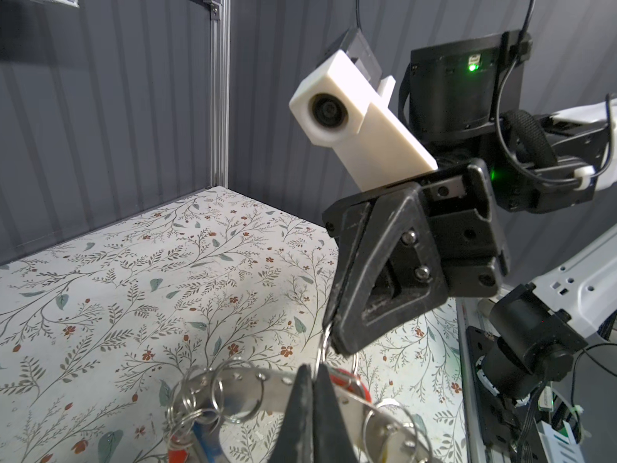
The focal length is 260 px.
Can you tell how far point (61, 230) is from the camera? 50.3 centimetres
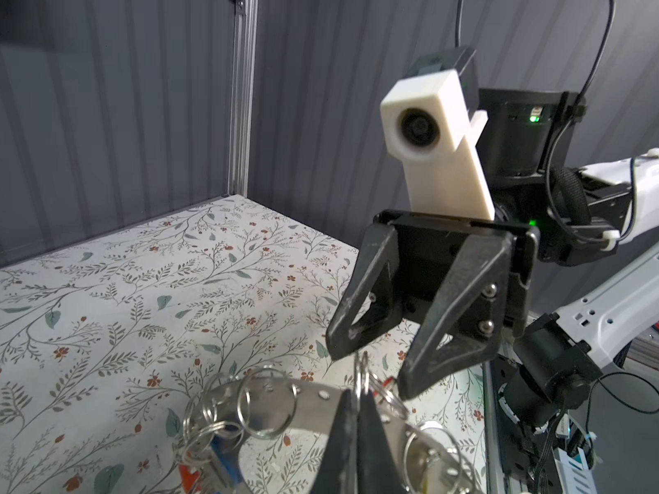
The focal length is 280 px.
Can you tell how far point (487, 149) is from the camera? 18.8 centimetres
